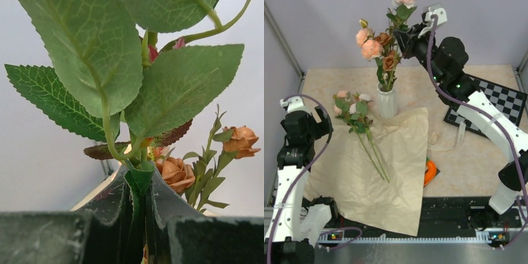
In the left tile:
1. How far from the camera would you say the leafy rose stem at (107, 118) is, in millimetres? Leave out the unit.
82
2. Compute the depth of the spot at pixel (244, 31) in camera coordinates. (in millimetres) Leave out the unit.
415
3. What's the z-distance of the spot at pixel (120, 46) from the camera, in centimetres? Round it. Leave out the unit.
7
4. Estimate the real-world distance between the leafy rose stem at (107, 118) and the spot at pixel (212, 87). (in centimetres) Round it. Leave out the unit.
4
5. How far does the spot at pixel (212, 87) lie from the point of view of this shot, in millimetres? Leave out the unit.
82
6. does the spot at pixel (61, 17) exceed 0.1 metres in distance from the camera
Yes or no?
no
